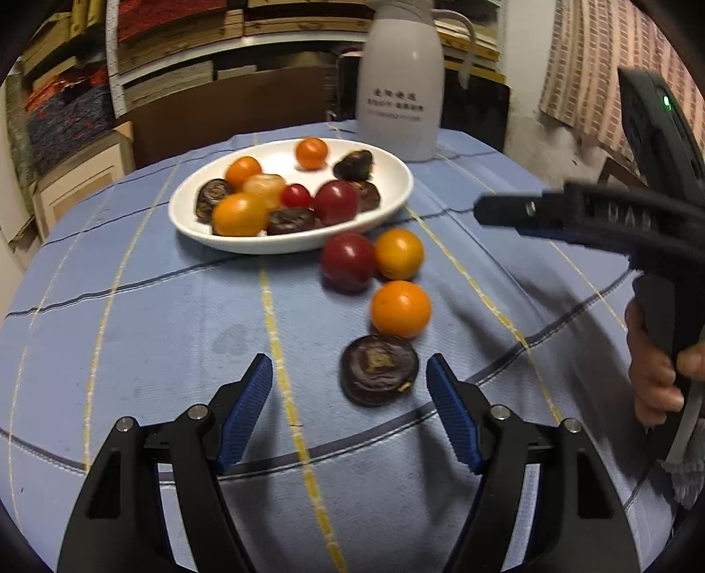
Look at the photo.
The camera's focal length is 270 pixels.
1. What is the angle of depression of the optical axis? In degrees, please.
47°.
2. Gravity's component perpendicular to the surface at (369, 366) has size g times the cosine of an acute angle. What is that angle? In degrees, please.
3°.
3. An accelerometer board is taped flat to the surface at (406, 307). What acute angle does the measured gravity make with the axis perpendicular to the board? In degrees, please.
32°.
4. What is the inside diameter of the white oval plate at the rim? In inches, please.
8.9in.
